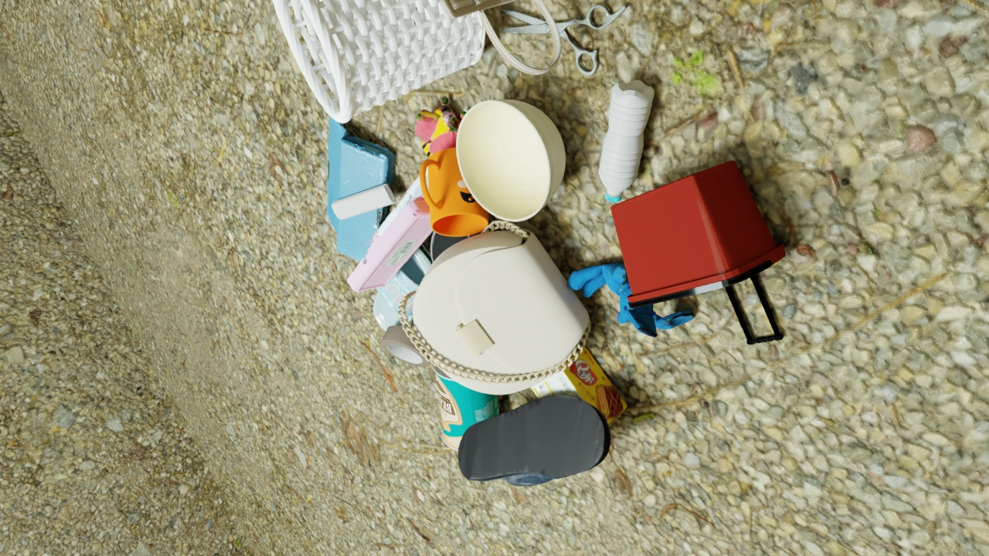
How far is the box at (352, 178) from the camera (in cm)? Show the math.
Opposite edges: (361, 138), (356, 261)
Real size: about 20.6 cm
Apparent size = sqrt((361 - 356)^2 + (261 - 138)^2) = 123 px
Focal length: about 710 px
Distance = focal length * real size / apparent size = 710 * 20.6 / 123 = 118.9 cm
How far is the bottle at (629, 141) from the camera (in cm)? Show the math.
Opposite edges: (635, 80), (614, 202)
Real size: about 13.8 cm
Apparent size = sqrt((635 - 614)^2 + (202 - 80)^2) = 124 px
Distance = focal length * real size / apparent size = 710 * 13.8 / 124 = 79.0 cm
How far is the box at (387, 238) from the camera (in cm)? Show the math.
Opposite edges: (422, 193), (350, 287)
Real size: about 17.7 cm
Apparent size = sqrt((422 - 350)^2 + (287 - 193)^2) = 118 px
Distance = focal length * real size / apparent size = 710 * 17.7 / 118 = 106.5 cm
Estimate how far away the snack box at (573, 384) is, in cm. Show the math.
Opposite edges: (570, 365), (612, 422)
Real size: about 9.9 cm
Apparent size = sqrt((612 - 570)^2 + (422 - 365)^2) = 71 px
Distance = focal length * real size / apparent size = 710 * 9.9 / 71 = 99.0 cm
